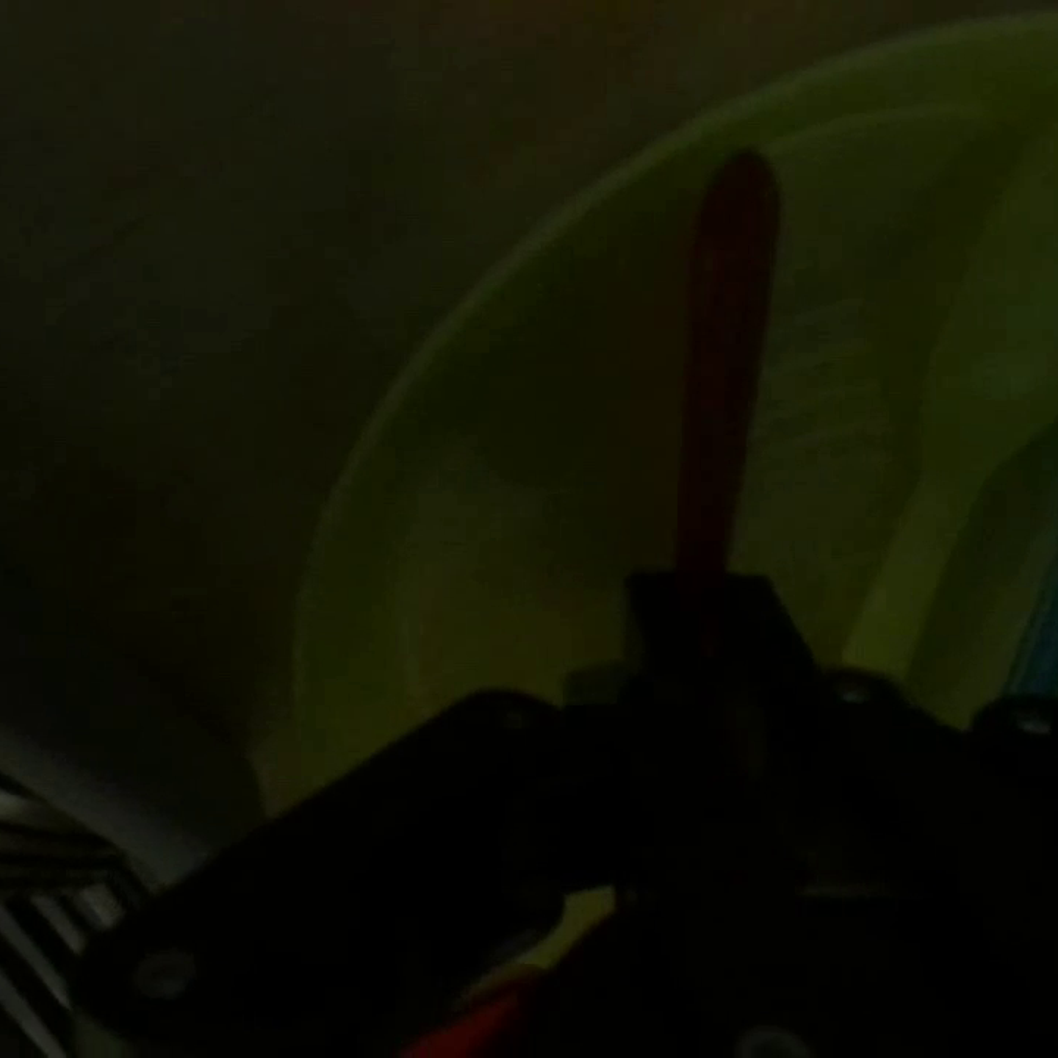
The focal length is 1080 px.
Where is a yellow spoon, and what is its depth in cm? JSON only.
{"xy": [1041, 303], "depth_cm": 15.2}
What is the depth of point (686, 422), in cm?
16.1
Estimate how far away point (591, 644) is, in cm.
18.3
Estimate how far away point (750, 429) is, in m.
0.165
